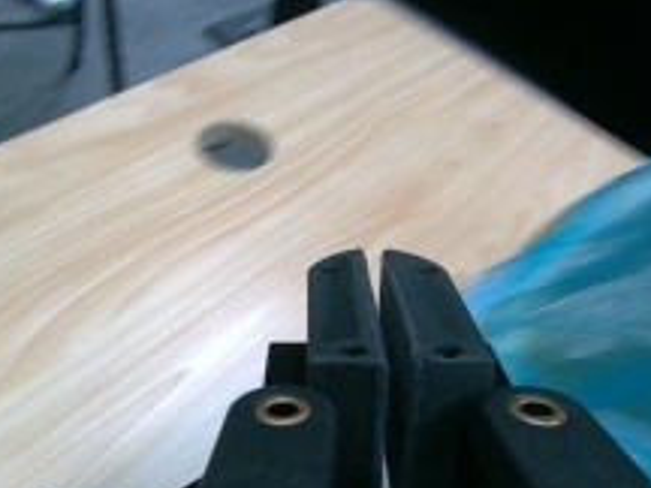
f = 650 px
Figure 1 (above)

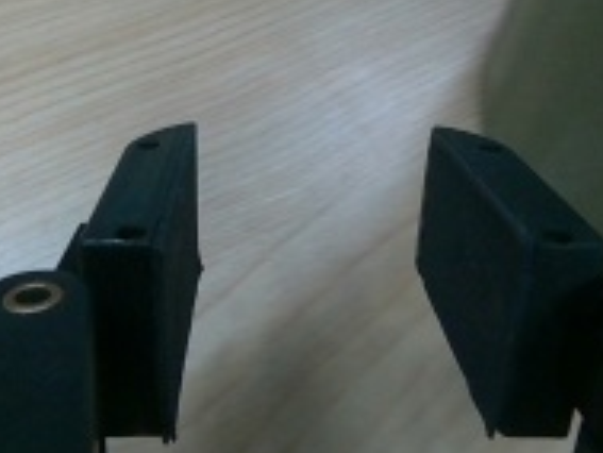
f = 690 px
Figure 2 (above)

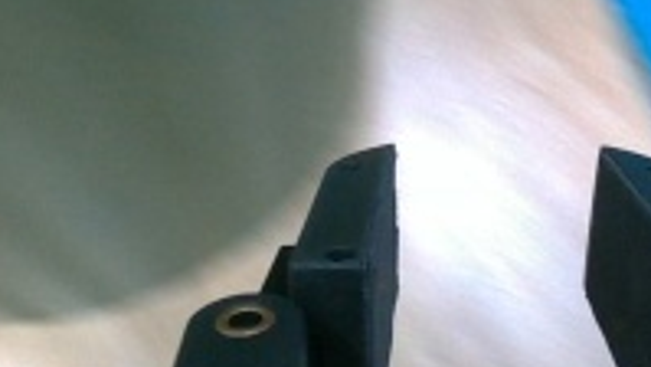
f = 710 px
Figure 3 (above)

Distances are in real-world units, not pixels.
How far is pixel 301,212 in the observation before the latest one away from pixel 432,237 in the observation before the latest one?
Looks like 5.1 centimetres.
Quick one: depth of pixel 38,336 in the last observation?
That's 17.5 centimetres.
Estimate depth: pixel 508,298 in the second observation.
Maybe 8.0 centimetres.
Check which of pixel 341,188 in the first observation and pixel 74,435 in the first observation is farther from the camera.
Pixel 341,188 in the first observation sits farther back.
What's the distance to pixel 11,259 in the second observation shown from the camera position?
Somewhere near 13.8 centimetres.
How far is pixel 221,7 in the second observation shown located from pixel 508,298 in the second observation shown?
Somewhere around 12.0 centimetres.
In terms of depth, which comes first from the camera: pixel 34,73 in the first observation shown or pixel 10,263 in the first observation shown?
That's pixel 10,263 in the first observation shown.
